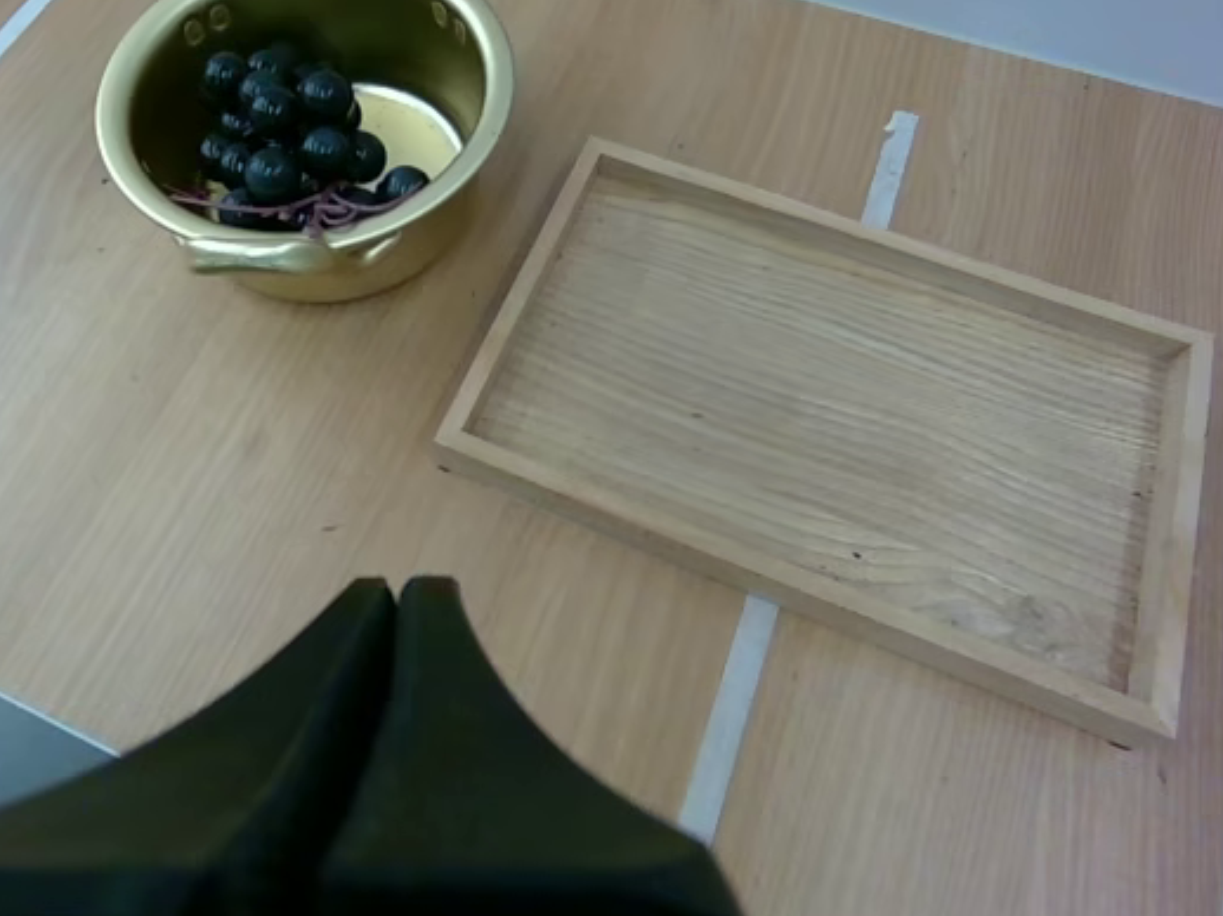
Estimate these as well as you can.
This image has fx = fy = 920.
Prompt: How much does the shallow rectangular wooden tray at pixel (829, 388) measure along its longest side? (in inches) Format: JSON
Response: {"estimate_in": 10.3}

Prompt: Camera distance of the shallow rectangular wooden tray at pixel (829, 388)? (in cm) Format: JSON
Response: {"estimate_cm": 36.3}

